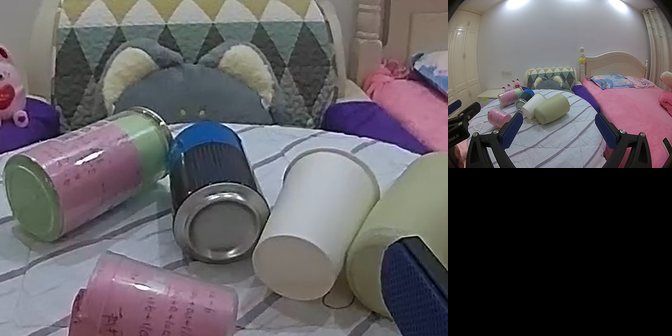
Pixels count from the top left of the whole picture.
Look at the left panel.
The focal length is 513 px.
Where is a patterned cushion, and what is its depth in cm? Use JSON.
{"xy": [195, 54], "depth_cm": 114.8}
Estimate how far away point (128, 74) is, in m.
1.078
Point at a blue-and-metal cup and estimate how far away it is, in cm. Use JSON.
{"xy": [216, 199], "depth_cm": 31.9}
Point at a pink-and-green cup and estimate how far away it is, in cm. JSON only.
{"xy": [87, 174], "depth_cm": 35.5}
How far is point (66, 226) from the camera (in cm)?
34.6
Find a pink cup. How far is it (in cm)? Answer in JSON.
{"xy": [151, 333], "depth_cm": 20.2}
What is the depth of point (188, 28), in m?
1.181
